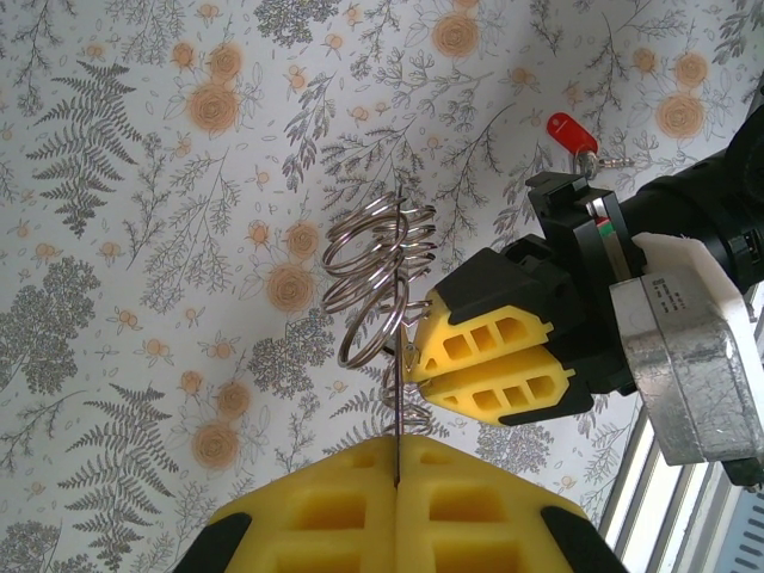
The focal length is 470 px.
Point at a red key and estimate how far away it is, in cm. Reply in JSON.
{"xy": [564, 128], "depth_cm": 38.9}
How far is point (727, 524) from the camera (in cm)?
37.3
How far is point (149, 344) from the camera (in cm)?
39.9
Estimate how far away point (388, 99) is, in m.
0.401
